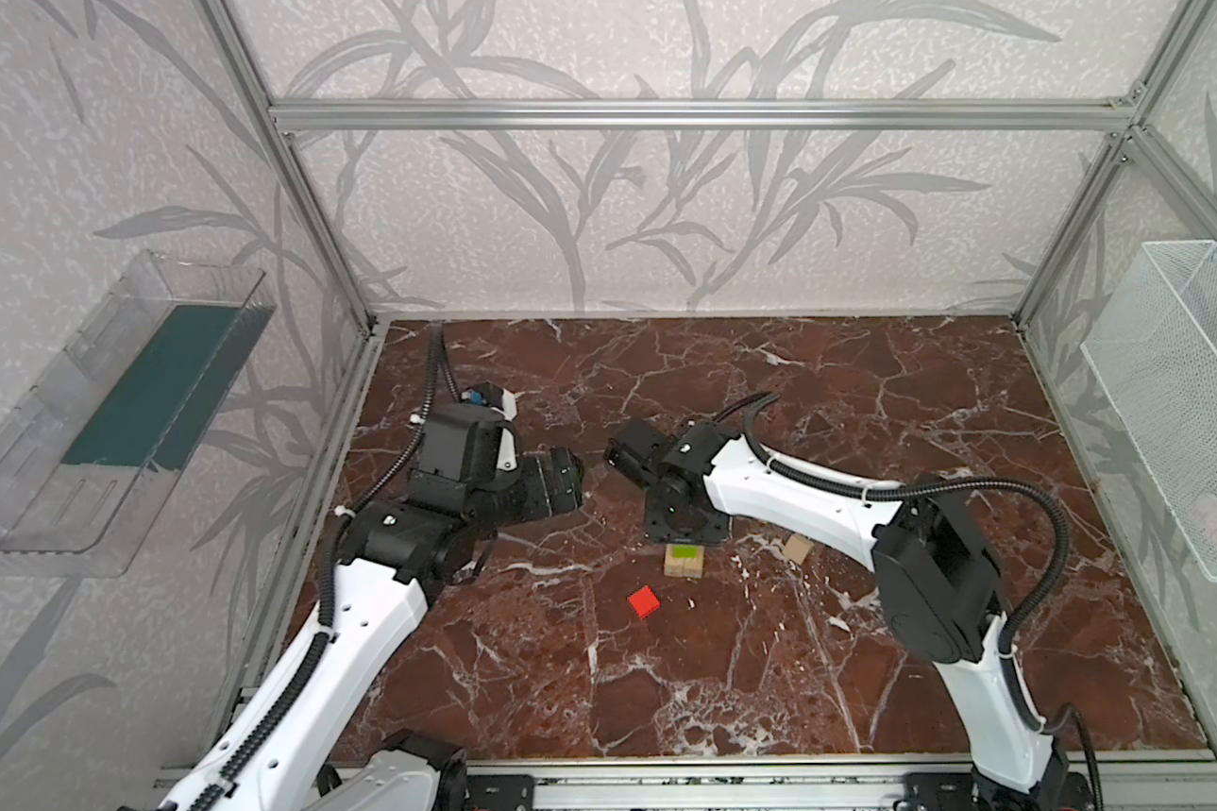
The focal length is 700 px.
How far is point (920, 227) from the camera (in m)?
1.16
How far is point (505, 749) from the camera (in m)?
0.80
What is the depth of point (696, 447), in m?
0.68
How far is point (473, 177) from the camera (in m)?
1.07
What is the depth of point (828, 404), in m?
1.12
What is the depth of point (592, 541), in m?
0.96
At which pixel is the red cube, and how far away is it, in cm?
(644, 599), 89.8 cm
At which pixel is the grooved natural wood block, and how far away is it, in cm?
(679, 560), 91.3 cm
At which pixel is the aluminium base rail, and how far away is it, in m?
(735, 808), 0.766 m
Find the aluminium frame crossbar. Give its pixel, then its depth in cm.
(283, 115), 95.6 cm
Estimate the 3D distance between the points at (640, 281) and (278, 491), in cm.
65.8
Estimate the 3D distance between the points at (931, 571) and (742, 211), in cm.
73.3
